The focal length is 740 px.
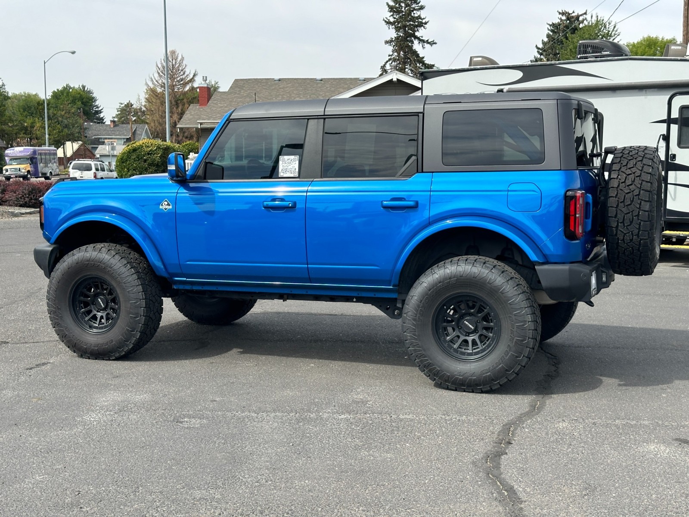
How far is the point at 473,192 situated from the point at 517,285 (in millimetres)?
713

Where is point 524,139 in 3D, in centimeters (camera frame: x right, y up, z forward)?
(125, 82, 513)

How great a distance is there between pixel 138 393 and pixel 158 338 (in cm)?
178

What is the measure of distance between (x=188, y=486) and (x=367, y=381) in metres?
2.13

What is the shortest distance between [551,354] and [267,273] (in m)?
2.56

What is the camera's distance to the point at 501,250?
5480 millimetres

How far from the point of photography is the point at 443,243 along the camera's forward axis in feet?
18.3

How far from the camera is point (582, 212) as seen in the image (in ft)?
16.2

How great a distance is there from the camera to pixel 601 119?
20.9 ft

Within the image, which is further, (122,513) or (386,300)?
(386,300)

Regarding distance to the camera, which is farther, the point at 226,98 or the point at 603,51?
the point at 226,98

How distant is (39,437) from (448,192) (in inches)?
121

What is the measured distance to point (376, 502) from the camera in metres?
3.46

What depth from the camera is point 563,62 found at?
12227mm

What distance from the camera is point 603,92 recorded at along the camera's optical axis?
476 inches

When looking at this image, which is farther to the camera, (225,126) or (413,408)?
(225,126)

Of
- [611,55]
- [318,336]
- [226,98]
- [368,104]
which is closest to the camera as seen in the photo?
[368,104]

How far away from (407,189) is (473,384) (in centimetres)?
145

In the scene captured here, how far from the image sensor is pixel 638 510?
3.38 metres

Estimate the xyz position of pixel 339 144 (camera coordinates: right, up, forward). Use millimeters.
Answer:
(-38, 868, 5656)

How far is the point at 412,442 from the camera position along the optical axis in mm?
4246

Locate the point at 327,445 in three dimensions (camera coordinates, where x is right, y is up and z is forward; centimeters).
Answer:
(-10, -106, 419)

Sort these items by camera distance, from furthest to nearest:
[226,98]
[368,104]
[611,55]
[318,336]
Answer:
[226,98] > [611,55] > [318,336] > [368,104]
